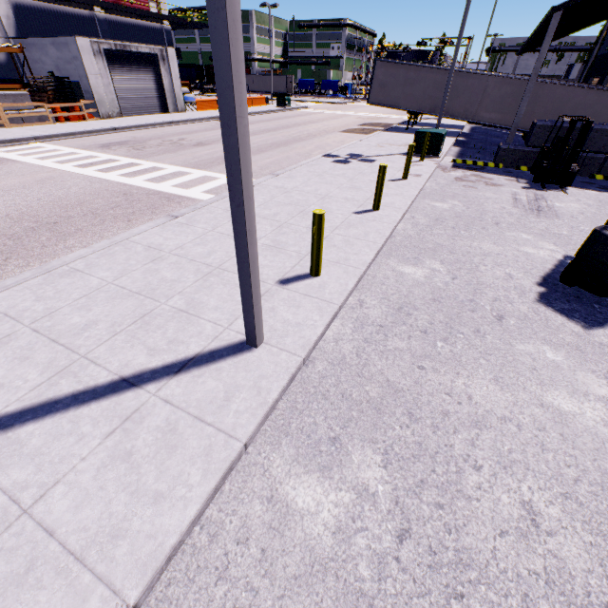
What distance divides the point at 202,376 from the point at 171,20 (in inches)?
1675

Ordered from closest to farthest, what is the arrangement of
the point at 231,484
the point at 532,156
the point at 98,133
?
the point at 231,484
the point at 532,156
the point at 98,133

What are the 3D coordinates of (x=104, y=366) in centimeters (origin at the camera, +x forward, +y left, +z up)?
(376, 246, -77)

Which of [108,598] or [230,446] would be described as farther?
[230,446]

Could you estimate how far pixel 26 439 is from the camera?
9.80 ft

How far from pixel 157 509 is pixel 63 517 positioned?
74 cm

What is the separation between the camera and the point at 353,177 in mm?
11477

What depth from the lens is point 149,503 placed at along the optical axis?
8.41 feet

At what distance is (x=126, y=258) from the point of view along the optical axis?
596cm

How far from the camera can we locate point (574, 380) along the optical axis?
3.96 metres

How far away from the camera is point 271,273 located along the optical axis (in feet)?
18.6

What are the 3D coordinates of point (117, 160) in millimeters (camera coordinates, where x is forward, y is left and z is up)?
(13914, 8544, 6587)

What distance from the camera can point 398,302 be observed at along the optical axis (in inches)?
207

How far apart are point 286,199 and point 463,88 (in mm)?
19444

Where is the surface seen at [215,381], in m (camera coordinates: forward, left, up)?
(3.62, 1.06, -0.92)

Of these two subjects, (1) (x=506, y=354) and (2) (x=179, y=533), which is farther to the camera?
(1) (x=506, y=354)

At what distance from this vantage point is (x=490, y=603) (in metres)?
2.23

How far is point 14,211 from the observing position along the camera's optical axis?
28.0ft

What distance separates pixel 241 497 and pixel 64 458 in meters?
1.71

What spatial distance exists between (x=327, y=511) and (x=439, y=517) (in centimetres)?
98

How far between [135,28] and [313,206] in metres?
38.4

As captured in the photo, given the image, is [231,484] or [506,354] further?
[506,354]

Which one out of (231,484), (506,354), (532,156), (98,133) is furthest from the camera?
(98,133)
